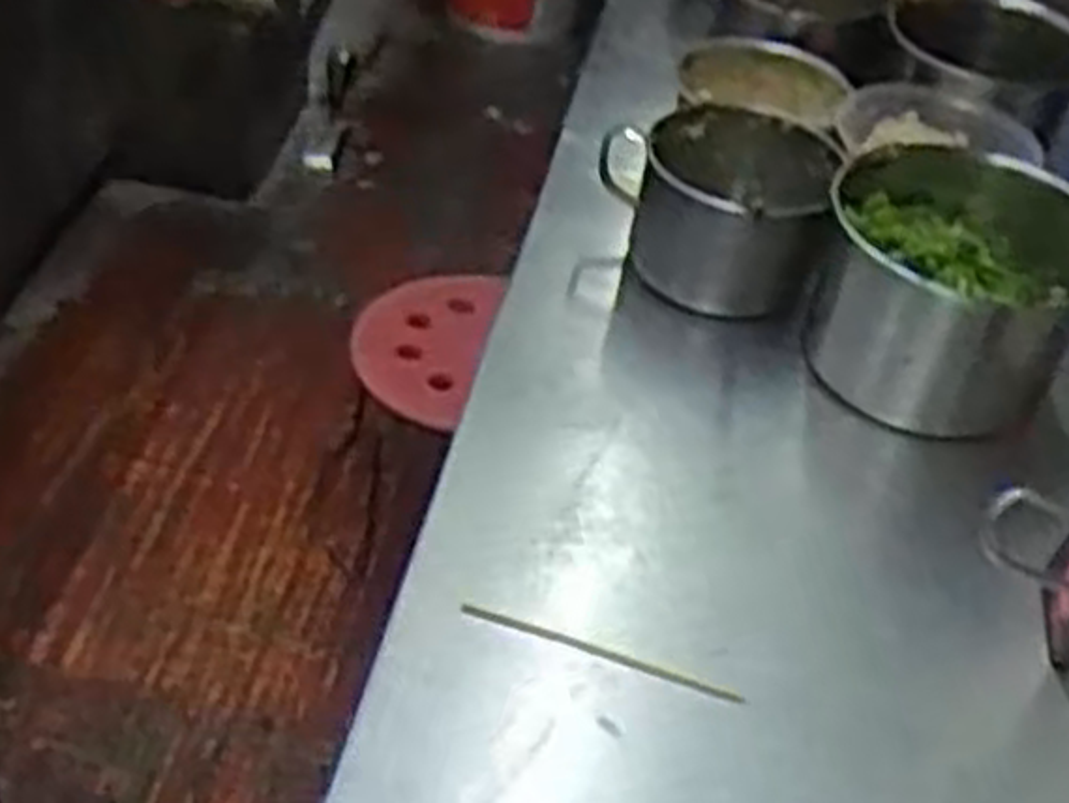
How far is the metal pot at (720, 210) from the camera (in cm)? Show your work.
Endpoints: (597, 164), (843, 163)
True size ≈ 16.8 cm
Size in pixels = √((843 − 597)² + (164 − 163)²) = 246 px
Focal length ≈ 1490 px
Depth = focal length × true size ÷ size in pixels = 1490 × 16.8 ÷ 246 = 101.8 cm
